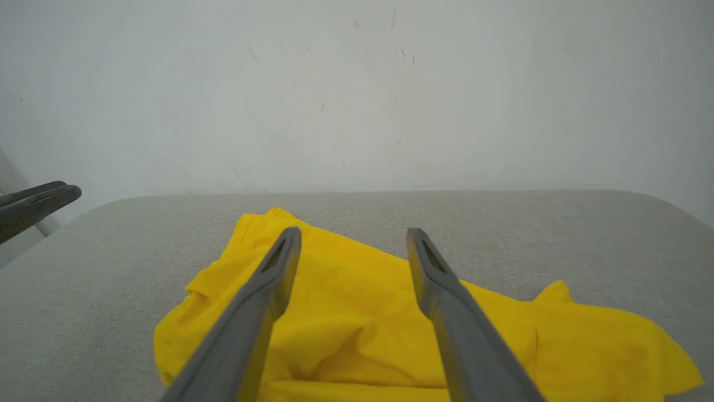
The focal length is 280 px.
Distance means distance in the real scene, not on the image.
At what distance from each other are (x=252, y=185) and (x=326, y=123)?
25.4 cm

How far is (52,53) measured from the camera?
1.805 ft

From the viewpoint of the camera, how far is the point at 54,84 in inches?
23.18

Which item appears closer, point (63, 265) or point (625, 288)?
point (625, 288)

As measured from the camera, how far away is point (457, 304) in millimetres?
74

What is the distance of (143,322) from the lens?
267mm

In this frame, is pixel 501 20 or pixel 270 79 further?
pixel 270 79

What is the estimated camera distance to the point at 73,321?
27.6 centimetres

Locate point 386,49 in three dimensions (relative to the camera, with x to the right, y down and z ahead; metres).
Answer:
(0.053, -0.263, 0.477)

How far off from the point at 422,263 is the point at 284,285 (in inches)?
1.76

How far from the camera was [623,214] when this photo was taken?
36.5 centimetres

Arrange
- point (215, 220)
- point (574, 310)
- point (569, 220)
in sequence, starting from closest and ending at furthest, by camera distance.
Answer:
1. point (574, 310)
2. point (569, 220)
3. point (215, 220)

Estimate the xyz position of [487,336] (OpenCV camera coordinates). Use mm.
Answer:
(31, 32, 64)

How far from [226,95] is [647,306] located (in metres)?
0.70

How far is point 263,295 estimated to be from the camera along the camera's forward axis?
0.253ft

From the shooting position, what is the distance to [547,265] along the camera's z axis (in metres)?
0.29

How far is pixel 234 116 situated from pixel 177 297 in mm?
413
